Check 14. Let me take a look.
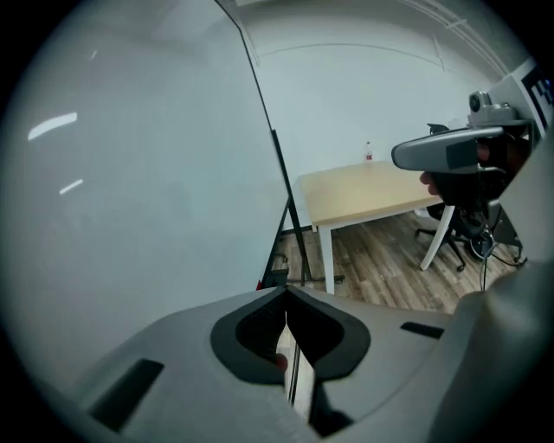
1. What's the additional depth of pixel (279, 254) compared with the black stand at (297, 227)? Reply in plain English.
Close to 26.3 inches.
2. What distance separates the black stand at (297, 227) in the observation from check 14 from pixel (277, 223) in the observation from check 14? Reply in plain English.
I get 14.0 inches.
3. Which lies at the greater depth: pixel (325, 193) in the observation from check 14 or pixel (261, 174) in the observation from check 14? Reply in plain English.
The more distant is pixel (325, 193) in the observation from check 14.
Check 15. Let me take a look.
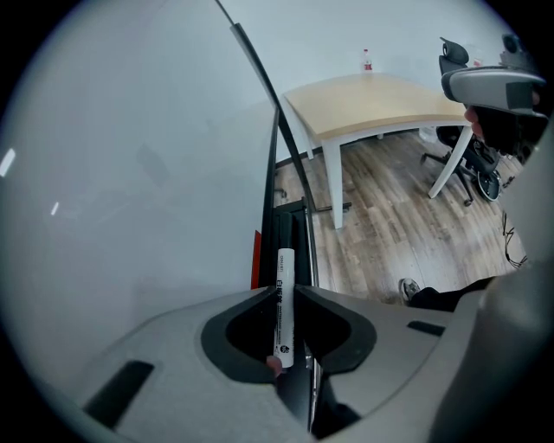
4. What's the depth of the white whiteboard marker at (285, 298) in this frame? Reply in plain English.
The depth is 4.2 inches.
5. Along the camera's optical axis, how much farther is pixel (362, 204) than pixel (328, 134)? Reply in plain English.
23.2 inches behind.
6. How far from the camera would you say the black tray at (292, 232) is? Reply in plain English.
Roughly 5.2 inches.
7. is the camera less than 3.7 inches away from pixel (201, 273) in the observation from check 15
Yep
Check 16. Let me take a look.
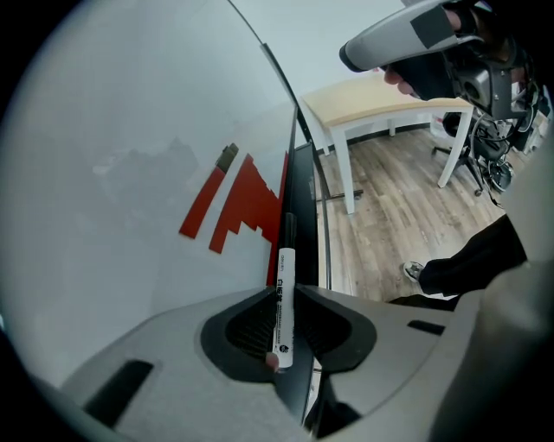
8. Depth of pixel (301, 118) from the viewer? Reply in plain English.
21.3 inches.
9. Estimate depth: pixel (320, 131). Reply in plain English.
48.3 inches.
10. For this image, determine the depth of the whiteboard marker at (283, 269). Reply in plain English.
The whiteboard marker at (283, 269) sits about 4.6 inches away.
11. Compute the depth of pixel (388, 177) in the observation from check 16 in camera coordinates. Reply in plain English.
The camera is 37.0 inches from pixel (388, 177) in the observation from check 16.
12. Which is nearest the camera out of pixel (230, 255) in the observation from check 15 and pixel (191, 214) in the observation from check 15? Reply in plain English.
Pixel (191, 214) in the observation from check 15 is the nearer one.
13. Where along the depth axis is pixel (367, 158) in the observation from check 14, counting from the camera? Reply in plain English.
The depth is 45.1 inches.
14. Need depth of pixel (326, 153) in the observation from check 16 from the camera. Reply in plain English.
I'd say 55.9 inches.
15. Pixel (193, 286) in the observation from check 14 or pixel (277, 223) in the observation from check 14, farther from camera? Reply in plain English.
I'd go with pixel (277, 223) in the observation from check 14.
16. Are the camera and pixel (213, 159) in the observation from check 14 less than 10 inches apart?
Yep
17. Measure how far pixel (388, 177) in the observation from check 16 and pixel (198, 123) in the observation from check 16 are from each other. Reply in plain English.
About 55.2 inches.
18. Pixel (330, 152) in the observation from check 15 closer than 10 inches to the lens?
Nope
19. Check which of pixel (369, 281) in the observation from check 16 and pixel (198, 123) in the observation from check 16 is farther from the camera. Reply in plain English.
Pixel (369, 281) in the observation from check 16 is the more distant one.
